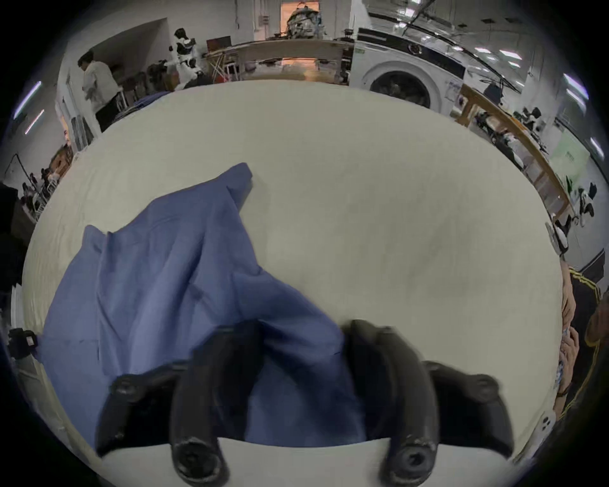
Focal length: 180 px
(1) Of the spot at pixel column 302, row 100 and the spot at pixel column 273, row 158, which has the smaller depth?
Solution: the spot at pixel column 273, row 158
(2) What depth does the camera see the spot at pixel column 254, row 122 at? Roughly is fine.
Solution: 234 millimetres
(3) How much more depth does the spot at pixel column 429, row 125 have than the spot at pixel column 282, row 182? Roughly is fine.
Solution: 120 millimetres
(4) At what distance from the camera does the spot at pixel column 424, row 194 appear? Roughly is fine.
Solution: 164 millimetres
